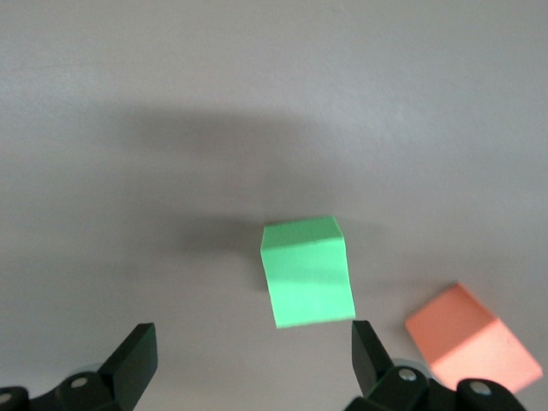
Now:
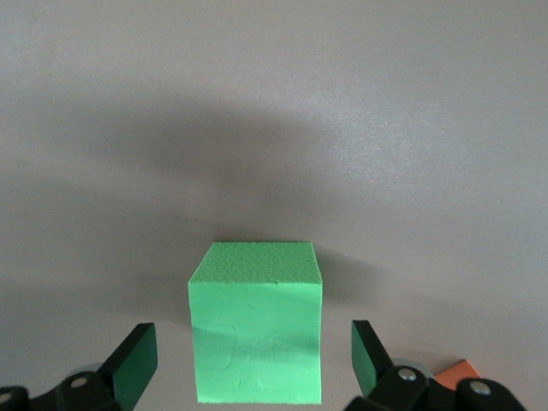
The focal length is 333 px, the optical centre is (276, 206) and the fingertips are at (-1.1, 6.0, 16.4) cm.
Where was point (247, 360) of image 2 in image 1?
[305, 293]
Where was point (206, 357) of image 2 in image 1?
[279, 295]
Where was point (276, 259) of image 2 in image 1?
[311, 230]
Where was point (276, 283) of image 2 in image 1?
[315, 243]
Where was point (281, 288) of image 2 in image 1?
[318, 247]
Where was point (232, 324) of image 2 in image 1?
[291, 273]
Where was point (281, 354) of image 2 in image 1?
[325, 286]
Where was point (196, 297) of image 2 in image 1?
[266, 258]
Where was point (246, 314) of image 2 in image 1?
[298, 264]
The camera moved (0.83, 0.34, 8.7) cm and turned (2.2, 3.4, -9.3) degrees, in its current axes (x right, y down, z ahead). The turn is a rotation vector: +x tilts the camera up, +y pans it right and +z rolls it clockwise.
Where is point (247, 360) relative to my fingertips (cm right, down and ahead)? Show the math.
Match in image 1: (305, 293)
Lens distortion: small
With the camera's turn undone = (305, 293) rotated by (-2.2, -3.4, 9.3) degrees = (270, 309)
Parallax in y = 309 - 360 = -51 px
Pixels from centre = 309 - 206 = 103 px
Depth = (focal length * move down - pixels from centre * move ahead) / parallax = (333 * 0.34 - 103 * 8.7) / (-51) = (113.22 - 896.1) / (-51) = -782.88 / (-51) = 15.4 cm
Right of the camera = (x - centre x) * depth / focal length = (247 - 276) * 15.4 / 333 = -1.3 cm
Down from the camera = (y - centre y) * depth / focal length = (360 - 206) * 15.4 / 333 = 7.1 cm
Offset = (right, down, depth) - fingertips = (-1.3, 7.1, 15.4) - (-1.1, 6.0, 16.4) = (-0.2, 1.1, -1.0) cm
If I closed now, would that point be between the fingertips? maybe
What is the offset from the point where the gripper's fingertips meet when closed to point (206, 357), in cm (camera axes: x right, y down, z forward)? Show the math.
Match in image 1: (279, 295)
Lens distortion: small
With the camera's turn undone = (279, 295) rotated by (-2.2, -3.4, 9.3) degrees = (244, 307)
Parallax in y = 307 - 357 = -50 px
Pixels from centre = 307 - 206 = 101 px
Depth = (focal length * move down - pixels from centre * move ahead) / parallax = (333 * 0.34 - 101 * 8.7) / (-50) = (113.22 - 878.7) / (-50) = -765.48 / (-50) = 15.3 cm
Right of the camera = (x - centre x) * depth / focal length = (206 - 276) * 15.3 / 333 = -3.2 cm
Down from the camera = (y - centre y) * depth / focal length = (357 - 206) * 15.3 / 333 = 6.9 cm
Offset = (right, down, depth) - fingertips = (-3.2, 6.9, 15.3) - (-1.1, 6.0, 16.4) = (-2.1, 0.9, -1.1) cm
If I closed now, would that point be between the fingertips? maybe
